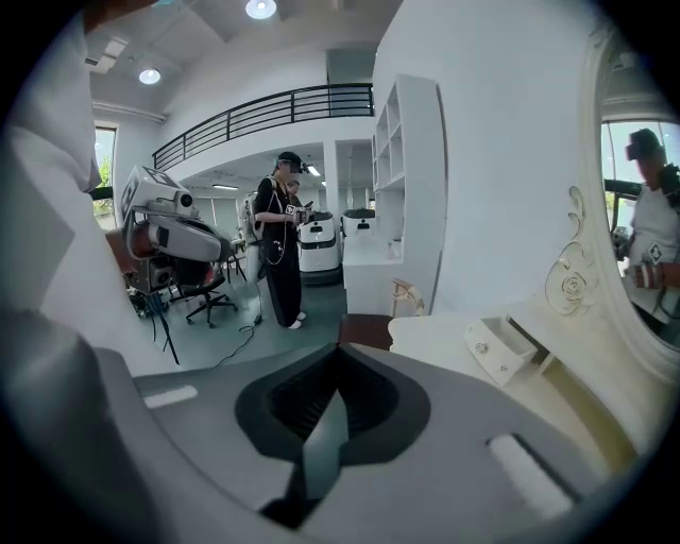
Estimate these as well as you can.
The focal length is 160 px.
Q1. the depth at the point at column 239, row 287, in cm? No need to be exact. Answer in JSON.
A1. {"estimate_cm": 269}

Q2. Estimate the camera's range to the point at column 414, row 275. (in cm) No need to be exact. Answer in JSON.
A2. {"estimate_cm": 102}

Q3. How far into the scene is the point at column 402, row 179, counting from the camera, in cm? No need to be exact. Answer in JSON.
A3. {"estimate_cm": 96}

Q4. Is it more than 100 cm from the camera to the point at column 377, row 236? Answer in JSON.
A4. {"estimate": true}

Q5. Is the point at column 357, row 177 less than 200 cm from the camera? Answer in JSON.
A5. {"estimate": false}

